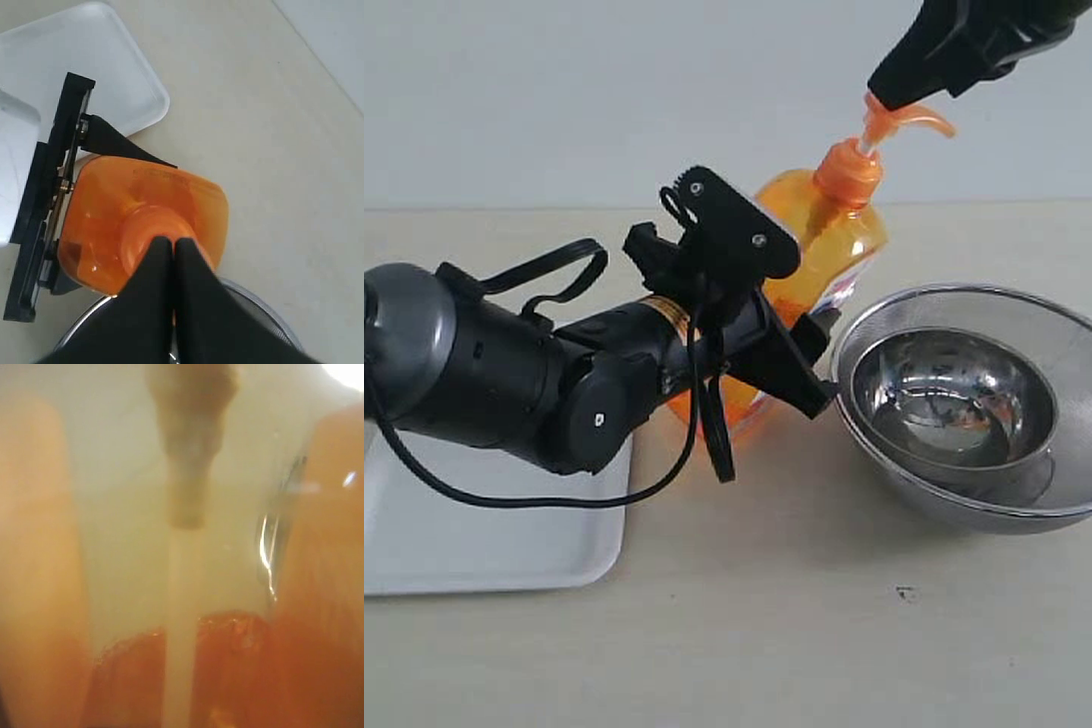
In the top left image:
Question: To get the tool pointing straight at the tray at [107, 76], which way do I go and by how much (inches)?
Answer: left: 2.9, up: 0.8

Question: What's the camera depth reading for the tray at [107, 76] (inches)? Digits only.
Answer: 17.1

